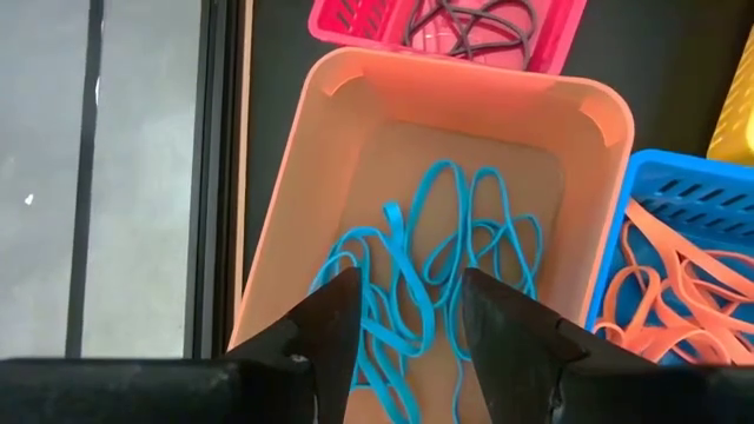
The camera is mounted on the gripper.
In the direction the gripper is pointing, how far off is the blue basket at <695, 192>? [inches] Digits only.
1.6
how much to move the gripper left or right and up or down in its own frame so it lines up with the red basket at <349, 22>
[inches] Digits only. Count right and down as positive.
[-1.1, -3.2]
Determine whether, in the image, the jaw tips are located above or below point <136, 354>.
above
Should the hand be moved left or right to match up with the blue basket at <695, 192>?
right
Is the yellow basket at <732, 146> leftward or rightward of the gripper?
right
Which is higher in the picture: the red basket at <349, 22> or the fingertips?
the red basket at <349, 22>
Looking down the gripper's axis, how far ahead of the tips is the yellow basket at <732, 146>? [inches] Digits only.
2.2
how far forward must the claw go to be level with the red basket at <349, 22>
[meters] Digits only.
0.122
